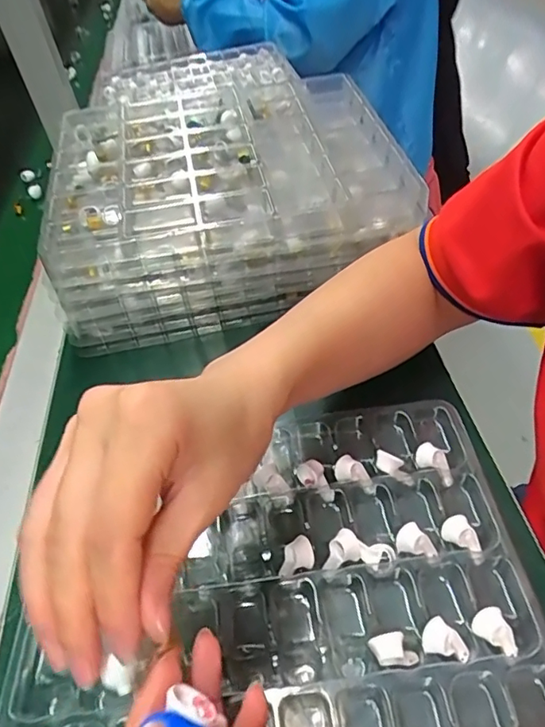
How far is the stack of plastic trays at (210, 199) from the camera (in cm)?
51.3
